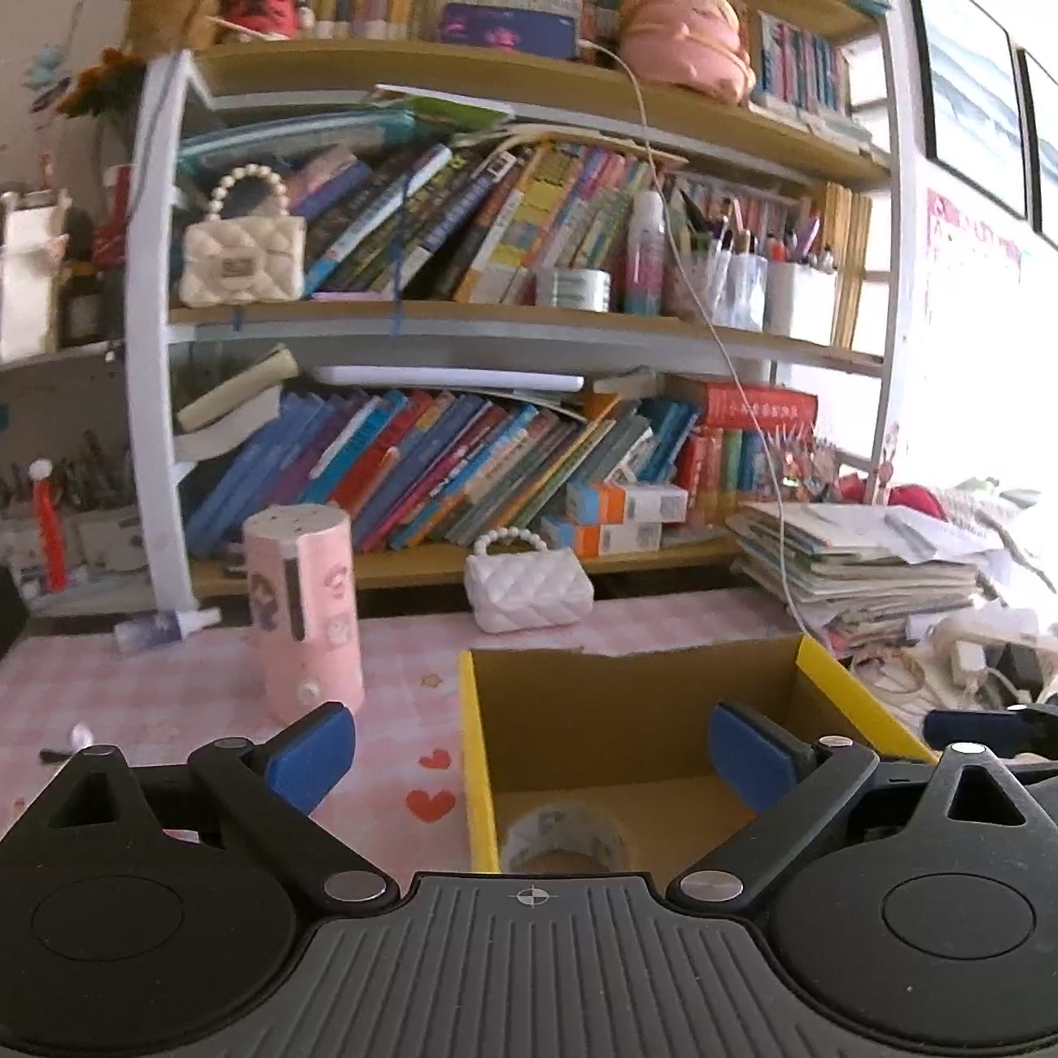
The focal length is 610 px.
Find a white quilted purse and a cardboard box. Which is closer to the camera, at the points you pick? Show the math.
White quilted purse: at (530, 591), depth: about 62.1 cm
Cardboard box: at (843, 692), depth: about 34.7 cm
Depths: 34.7 < 62.1
Closer: cardboard box
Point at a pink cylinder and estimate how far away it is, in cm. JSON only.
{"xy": [306, 611], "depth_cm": 41.3}
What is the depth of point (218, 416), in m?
0.571
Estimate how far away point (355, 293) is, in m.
0.585
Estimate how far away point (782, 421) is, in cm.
84.3
